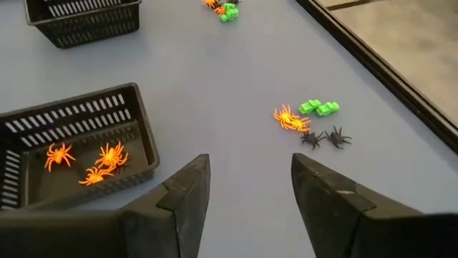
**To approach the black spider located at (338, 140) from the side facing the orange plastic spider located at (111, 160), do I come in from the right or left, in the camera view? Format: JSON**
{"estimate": "left"}

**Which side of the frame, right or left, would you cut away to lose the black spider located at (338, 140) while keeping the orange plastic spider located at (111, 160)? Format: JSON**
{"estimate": "right"}

